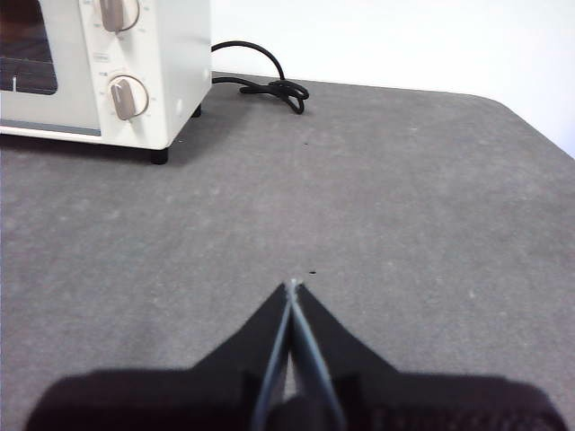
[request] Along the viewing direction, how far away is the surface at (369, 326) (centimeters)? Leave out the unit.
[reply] 27.8
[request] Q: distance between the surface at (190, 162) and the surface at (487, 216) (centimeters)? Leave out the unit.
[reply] 31.9
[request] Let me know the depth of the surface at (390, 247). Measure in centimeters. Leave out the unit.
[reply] 35.6
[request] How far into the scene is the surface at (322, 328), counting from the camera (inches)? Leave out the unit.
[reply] 3.8
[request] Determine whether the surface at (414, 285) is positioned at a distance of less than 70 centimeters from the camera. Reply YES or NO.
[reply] YES.
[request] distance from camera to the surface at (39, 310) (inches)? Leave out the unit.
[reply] 10.2
